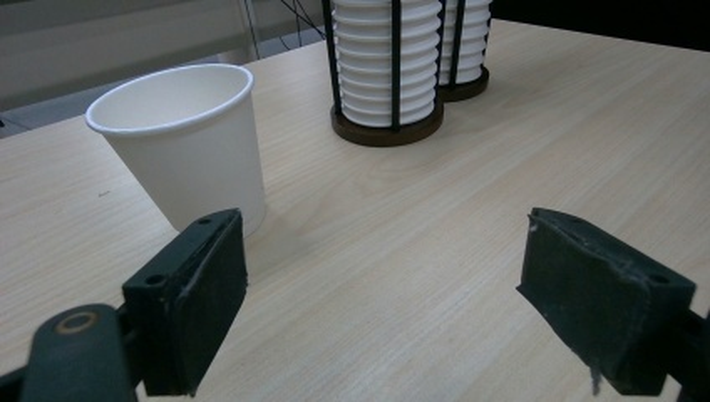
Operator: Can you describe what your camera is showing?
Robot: My camera shows a pale wooden table with a white cup on the left and white ridged stacks in dark holders at the back, with my two dark gripper fingers in the foreground.
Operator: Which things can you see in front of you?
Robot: I can see a white cup, stacks of white ridged items in dark holders, a table, and my dark gripper fingers.
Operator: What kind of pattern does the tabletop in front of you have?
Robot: The tabletop has a light wood-grain pattern.
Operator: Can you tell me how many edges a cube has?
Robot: A cube has twelve edges.
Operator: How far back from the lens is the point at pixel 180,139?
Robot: Approximately 174 millimeters
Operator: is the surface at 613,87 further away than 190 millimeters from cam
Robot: Yes
